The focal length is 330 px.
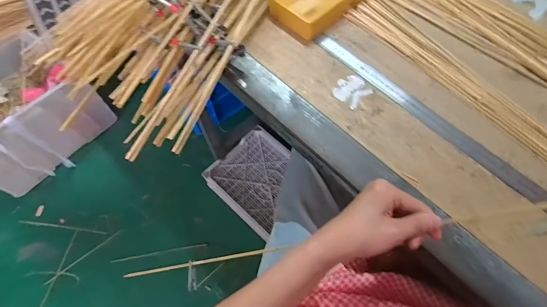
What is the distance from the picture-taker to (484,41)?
52.6 centimetres

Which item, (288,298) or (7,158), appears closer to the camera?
(288,298)

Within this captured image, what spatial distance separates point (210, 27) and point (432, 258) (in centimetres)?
43.3

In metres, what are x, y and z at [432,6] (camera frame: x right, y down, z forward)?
(0.303, -0.280, 0.574)

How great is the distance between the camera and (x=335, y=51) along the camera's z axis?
54.1cm

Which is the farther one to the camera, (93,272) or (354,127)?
(93,272)

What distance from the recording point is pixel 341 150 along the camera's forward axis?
1.471 feet

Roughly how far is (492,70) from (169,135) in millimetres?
519

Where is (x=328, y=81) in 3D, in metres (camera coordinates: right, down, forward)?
(0.090, -0.116, 0.505)

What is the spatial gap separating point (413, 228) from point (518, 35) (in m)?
0.45

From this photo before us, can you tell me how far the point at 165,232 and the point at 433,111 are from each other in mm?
921

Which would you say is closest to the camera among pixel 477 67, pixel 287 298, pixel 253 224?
pixel 287 298

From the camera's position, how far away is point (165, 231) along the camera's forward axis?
1.11m

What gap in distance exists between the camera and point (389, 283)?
0.48 metres

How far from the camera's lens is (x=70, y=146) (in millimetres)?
1158

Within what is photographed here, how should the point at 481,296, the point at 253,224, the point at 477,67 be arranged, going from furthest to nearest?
the point at 253,224 → the point at 477,67 → the point at 481,296

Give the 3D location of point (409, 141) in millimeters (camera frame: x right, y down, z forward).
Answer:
(199, -18, 453)

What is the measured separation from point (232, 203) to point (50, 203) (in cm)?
63.1

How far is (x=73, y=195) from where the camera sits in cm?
121.9

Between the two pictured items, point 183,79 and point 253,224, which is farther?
point 253,224

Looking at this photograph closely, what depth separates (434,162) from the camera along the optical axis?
43.9 cm

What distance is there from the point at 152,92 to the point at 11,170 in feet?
2.84

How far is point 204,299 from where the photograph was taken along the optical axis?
3.250 feet
